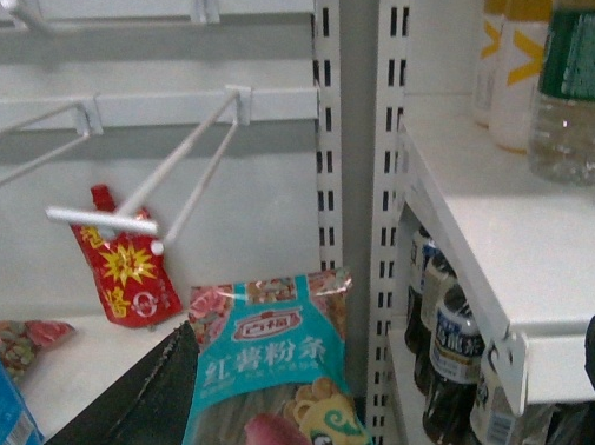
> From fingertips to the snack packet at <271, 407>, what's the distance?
33.5 centimeters
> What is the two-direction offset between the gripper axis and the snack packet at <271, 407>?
7.2 centimeters to the left, 25.8 centimeters down
